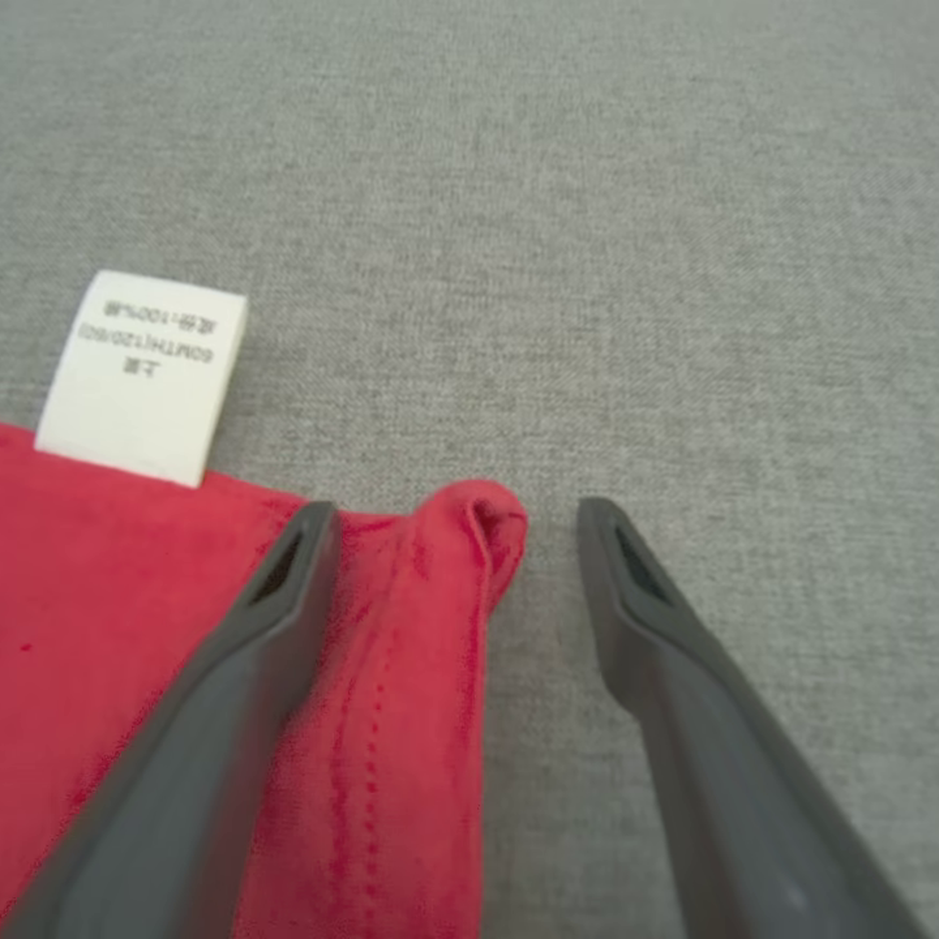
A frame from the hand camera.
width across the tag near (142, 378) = 0.03 m
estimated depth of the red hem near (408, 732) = 0.08 m
